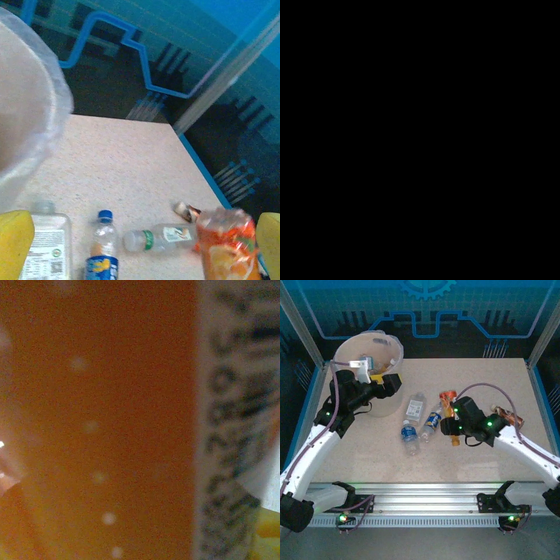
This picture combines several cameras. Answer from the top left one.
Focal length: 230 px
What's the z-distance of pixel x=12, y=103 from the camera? Around 256 millimeters.
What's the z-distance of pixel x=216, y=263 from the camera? Around 254 millimeters.
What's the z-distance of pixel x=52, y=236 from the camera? Around 362 millimeters.
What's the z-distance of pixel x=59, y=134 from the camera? Around 173 millimeters.
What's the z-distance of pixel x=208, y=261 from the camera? Around 264 millimeters.
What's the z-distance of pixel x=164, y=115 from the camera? Around 886 millimeters.
